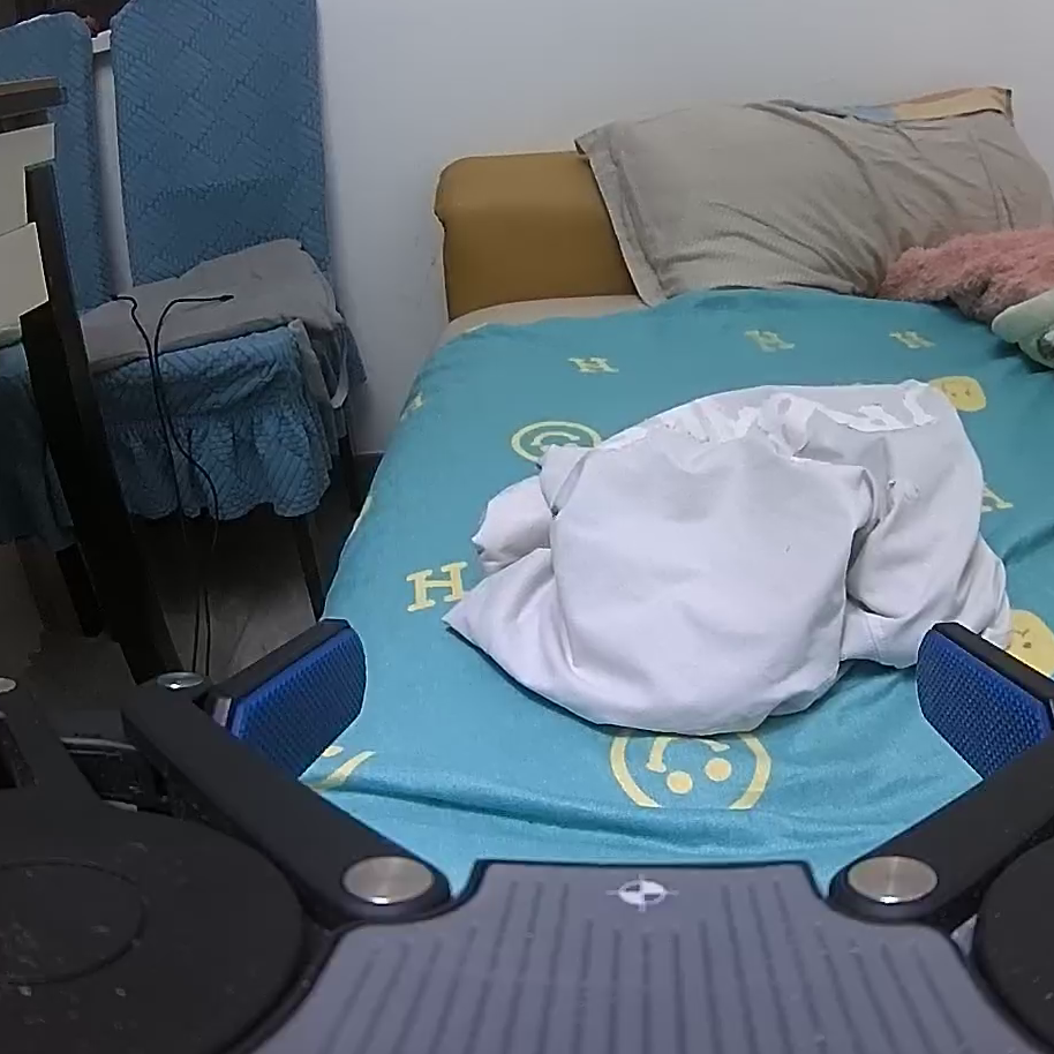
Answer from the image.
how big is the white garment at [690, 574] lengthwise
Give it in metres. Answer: Roughly 0.308 metres at its longest.
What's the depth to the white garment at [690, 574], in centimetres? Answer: 43.9 centimetres.
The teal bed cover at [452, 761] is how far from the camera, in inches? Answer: About 15.3 inches.
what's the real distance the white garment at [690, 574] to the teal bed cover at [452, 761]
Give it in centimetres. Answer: About 15.4 centimetres.
